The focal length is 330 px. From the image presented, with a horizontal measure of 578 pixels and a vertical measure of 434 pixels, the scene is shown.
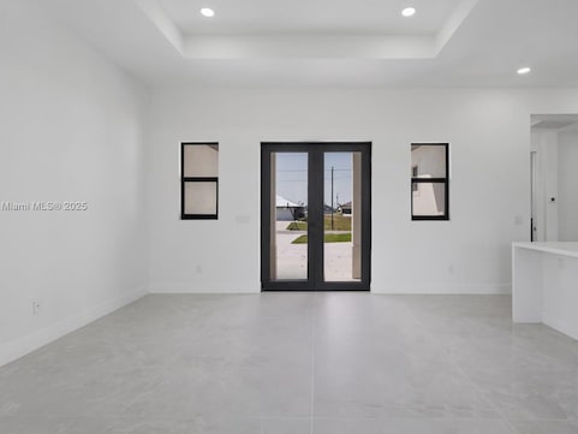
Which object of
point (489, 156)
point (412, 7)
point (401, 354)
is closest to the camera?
point (401, 354)

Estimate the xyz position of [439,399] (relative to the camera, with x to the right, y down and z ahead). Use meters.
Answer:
(0.94, 1.13, 1.98)

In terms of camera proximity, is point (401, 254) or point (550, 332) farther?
point (401, 254)

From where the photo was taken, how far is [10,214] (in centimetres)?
282

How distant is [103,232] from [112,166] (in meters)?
0.80

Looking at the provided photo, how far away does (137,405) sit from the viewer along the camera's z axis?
2086 millimetres

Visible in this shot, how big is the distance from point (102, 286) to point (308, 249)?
261cm

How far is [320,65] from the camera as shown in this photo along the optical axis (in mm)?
3891

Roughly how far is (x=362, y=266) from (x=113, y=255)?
10.8 feet

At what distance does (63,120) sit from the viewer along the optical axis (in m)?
3.32

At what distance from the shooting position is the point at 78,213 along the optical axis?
3.57 meters

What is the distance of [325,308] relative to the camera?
402 cm

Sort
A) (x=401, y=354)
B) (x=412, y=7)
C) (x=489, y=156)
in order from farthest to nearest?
(x=489, y=156)
(x=412, y=7)
(x=401, y=354)

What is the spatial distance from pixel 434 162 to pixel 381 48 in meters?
1.90

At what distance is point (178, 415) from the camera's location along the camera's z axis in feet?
6.45

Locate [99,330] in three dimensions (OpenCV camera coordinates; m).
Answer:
(-1.88, 1.13, 3.49)

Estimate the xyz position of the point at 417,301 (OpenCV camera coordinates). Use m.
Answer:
(1.73, 1.12, 4.25)

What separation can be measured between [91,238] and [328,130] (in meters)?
3.26

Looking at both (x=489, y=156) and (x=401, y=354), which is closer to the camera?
(x=401, y=354)

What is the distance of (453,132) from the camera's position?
15.1 ft

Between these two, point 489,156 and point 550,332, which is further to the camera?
point 489,156

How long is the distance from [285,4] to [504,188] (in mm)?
3886

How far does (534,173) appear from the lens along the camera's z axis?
5.98 metres
